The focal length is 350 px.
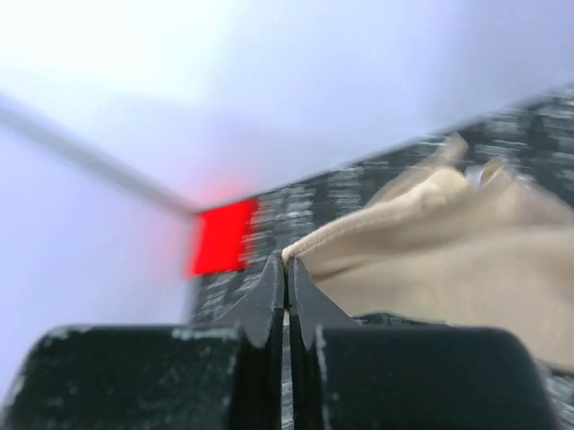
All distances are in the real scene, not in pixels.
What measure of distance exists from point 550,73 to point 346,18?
14.90 inches

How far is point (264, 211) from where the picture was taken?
1.000 metres

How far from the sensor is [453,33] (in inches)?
21.91

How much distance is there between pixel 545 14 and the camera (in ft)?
1.712

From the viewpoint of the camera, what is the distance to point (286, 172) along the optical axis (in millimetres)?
925

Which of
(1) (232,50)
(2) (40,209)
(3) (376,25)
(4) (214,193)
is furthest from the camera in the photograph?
(4) (214,193)

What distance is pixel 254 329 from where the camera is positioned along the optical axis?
75 millimetres

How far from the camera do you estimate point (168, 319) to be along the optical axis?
100.9 cm

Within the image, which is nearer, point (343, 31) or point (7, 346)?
point (343, 31)

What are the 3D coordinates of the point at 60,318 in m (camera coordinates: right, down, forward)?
(-0.528, 0.229, 0.797)

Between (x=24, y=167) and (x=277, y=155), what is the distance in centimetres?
58.9

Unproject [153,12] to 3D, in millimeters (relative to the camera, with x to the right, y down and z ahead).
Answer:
(-219, -329, 555)

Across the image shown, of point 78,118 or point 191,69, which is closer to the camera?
point 191,69

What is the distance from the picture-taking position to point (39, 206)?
811 mm

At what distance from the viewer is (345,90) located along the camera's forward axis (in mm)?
671

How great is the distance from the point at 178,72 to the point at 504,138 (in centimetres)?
63.0

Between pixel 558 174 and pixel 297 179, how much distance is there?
570 mm

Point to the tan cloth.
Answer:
(430,242)
